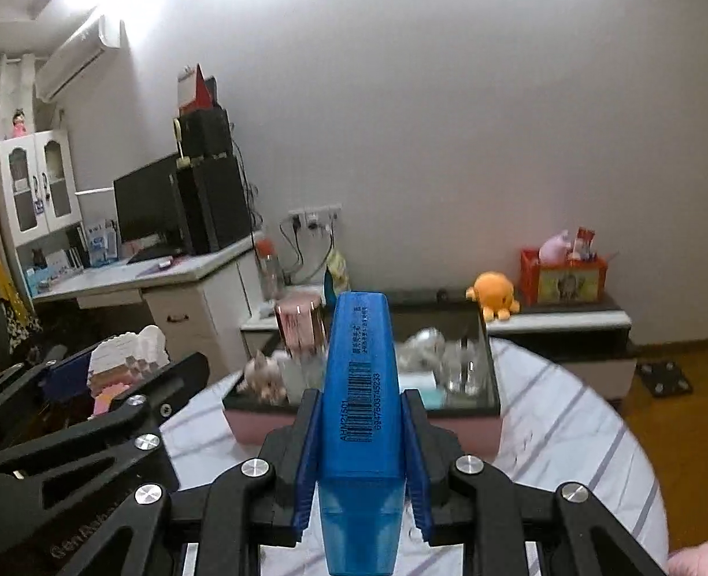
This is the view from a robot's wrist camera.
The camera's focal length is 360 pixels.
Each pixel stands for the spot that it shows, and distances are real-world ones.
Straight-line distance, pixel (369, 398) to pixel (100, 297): 160.5 centimetres.
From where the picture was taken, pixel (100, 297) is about 126.6 centimetres away.
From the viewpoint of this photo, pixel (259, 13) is 119.7 centimetres away.
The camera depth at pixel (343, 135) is 133.8 centimetres.
